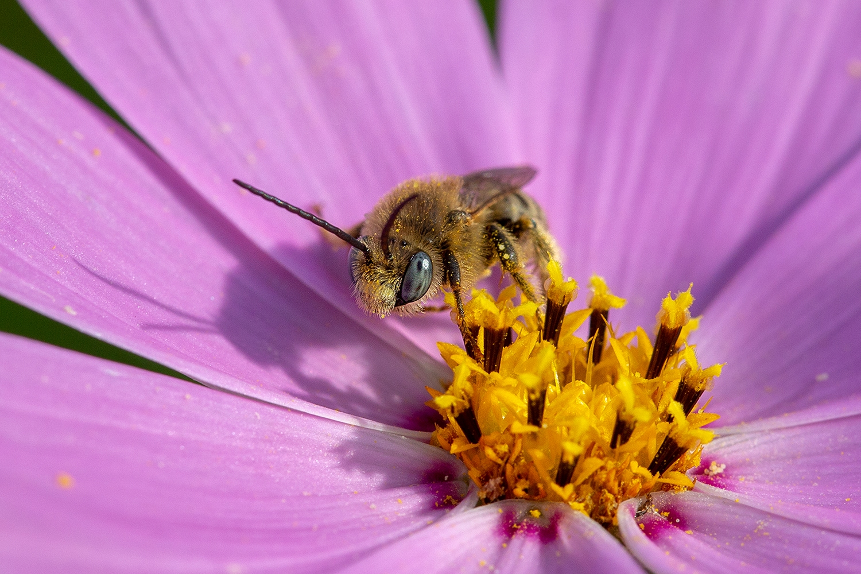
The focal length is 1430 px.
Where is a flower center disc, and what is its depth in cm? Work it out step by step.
Pixel: (573, 401)
Opposite edges: (428, 391), (717, 417)
Size in pixels = sqrt((717 - 428)^2 + (417 - 391)^2) = 290 px
Physical size ≈ 1.1 cm
Distance from the camera = focal length * physical size / size in pixels = 1430 * 1.1 / 290 = 5.4 cm
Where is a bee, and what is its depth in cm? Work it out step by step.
Pixel: (442, 237)
Opposite edges: (236, 183), (546, 225)
Size in pixels = sqrt((546 - 236)^2 + (225 - 183)^2) = 313 px
Physical size ≈ 1.3 cm
Distance from the camera = focal length * physical size / size in pixels = 1430 * 1.3 / 313 = 5.9 cm
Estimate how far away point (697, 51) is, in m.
0.074
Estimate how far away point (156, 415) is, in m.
0.051
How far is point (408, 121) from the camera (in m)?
0.071
